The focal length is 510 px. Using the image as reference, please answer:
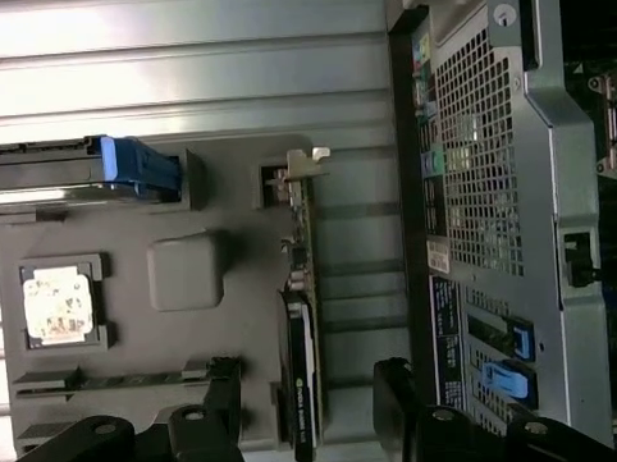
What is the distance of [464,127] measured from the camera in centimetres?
26.2

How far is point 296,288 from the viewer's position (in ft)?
0.919

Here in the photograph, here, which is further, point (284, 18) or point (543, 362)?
point (284, 18)

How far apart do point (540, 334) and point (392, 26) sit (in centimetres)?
21.2

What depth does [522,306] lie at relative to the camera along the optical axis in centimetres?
21.8

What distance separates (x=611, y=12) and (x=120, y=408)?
42.1 centimetres

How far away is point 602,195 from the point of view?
0.343m

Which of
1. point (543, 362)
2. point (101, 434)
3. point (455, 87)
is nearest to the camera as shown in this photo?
point (101, 434)

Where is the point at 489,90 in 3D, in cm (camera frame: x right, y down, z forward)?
(8.3, -6.4, 23.3)

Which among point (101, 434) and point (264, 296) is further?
point (264, 296)

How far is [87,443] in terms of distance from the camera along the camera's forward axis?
0.294 ft

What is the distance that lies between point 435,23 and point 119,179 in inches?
8.02

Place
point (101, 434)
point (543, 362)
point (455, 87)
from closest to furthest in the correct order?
point (101, 434) < point (543, 362) < point (455, 87)

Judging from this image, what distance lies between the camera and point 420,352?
342 millimetres

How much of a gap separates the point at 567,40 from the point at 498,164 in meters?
0.167

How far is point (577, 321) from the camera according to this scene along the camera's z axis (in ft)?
0.620

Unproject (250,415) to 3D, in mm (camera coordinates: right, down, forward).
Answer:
(-40, 126, 345)

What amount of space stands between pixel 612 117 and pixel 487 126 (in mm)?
159

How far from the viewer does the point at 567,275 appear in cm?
18.9

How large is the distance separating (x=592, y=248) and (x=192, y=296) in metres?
0.153

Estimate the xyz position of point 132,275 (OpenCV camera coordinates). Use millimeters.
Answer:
(-119, 30, 336)

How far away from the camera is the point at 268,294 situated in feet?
1.133
